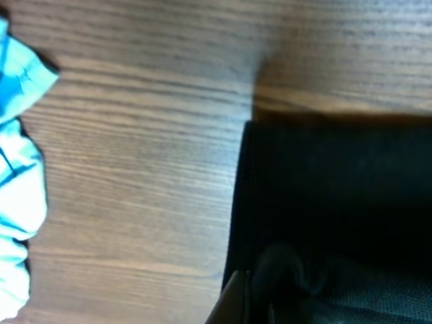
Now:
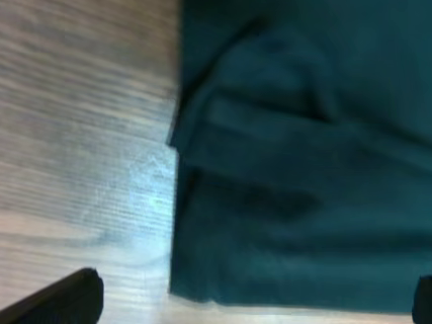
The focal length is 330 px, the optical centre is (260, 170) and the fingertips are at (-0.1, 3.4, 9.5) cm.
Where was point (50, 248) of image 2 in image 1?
[185, 278]
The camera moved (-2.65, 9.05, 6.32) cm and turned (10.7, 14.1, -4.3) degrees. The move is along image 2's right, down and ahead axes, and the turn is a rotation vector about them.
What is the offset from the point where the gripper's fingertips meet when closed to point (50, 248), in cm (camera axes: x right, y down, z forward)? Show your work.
Same point in image 1: (185, 278)
Lens distortion: small
Corrected for the turn = (185, 278) rotated by (-10.7, -14.1, 4.3) degrees = (68, 357)
Parallax in y = 357 - 248 = 109 px
Pixels from centre = 357 - 170 = 187 px
Depth = (focal length * move down - pixels from centre * move ahead) / parallax = (330 * 9.05 - 187 * 6.32) / 109 = (2986.5 - 1181.84) / 109 = 1804.66 / 109 = 16.6 cm
Right of the camera: about -10.7 cm
Down from the camera: about 4.0 cm
From the fingertips = (right, down, depth) - fingertips = (-10.7, 4.0, 16.6) - (-0.1, 3.4, 9.5) = (-10.6, 0.6, 7.1) cm
Between the fingers? no
